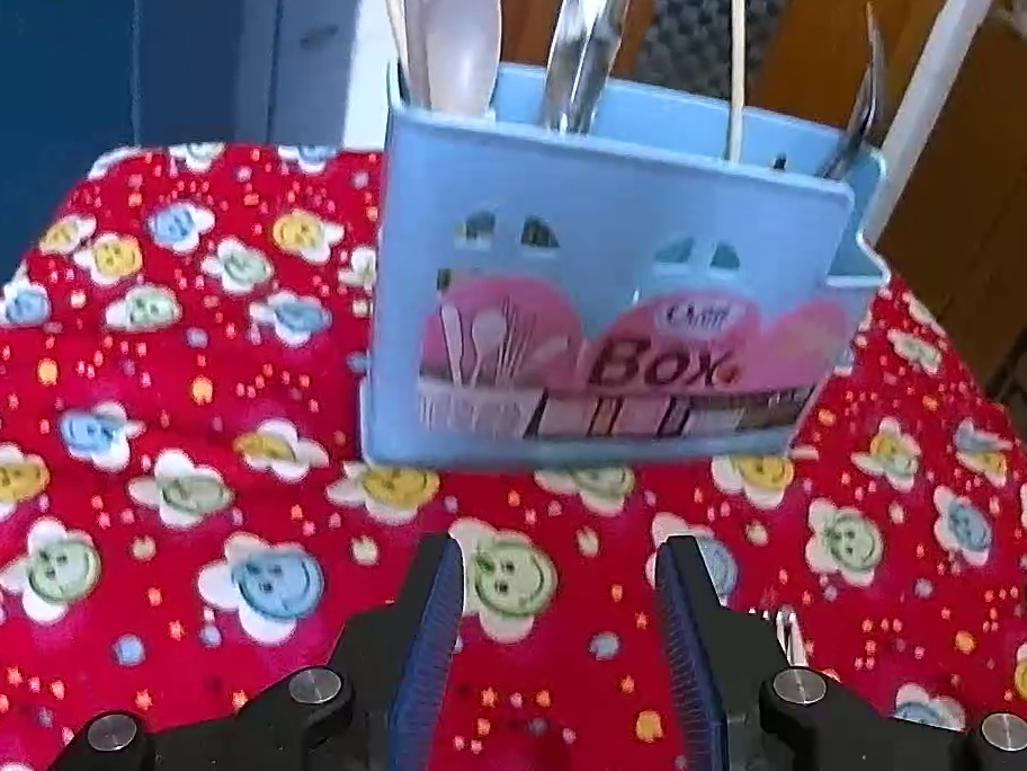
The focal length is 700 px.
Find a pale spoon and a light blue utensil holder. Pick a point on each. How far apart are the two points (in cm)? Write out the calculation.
Pale spoon: at (463, 42), depth ≈ 20.1 cm
Light blue utensil holder: at (603, 301), depth ≈ 21.0 cm
Difference in the image plane ≈ 9.3 cm
Depth difference = 21.0 - 20.1 = 0.9 cm
Straight-line distance = √(difference in the image plane² + depth difference²) = √(9.3² + 0.9²) = 9.3 cm
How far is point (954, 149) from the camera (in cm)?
109.9
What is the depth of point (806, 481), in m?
0.279
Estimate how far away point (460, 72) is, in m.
0.205
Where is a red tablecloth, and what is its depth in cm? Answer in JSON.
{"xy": [127, 457], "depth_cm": 22.3}
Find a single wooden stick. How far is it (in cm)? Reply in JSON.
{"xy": [737, 69], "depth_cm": 23.6}
